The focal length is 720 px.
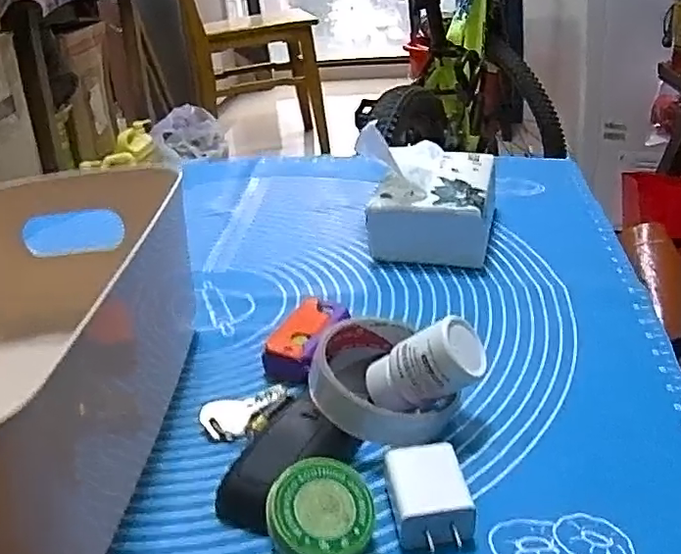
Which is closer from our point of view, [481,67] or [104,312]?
[104,312]

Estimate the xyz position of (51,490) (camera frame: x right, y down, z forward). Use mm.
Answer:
(-116, 82, 268)

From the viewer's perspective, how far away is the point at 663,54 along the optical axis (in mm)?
1466

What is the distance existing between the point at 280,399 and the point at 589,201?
41.6 cm

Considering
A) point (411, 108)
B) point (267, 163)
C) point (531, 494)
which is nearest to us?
point (531, 494)

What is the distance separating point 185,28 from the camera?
2.247 metres

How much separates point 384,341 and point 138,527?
184 millimetres

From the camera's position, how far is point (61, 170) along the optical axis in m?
1.568

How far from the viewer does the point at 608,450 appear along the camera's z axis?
1.241ft

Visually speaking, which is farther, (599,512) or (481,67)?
(481,67)

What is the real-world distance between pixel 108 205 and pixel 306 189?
281mm

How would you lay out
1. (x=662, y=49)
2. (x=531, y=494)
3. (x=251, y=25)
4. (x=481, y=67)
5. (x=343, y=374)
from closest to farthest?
(x=531, y=494), (x=343, y=374), (x=481, y=67), (x=662, y=49), (x=251, y=25)

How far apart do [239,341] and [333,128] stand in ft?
7.497

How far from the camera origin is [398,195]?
57.8cm

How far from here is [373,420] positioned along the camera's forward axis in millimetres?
372

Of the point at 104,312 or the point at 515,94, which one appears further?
the point at 515,94

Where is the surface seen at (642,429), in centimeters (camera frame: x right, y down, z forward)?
(17.5, 8.0, 39.2)

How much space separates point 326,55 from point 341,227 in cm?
296.8

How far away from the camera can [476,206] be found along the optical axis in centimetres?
55.5

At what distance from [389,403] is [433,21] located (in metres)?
0.937

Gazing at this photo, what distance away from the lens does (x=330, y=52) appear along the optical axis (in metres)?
3.450

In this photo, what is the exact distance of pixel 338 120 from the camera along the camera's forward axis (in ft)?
9.164

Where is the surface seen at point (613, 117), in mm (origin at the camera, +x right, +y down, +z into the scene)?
(618, -390, 1577)
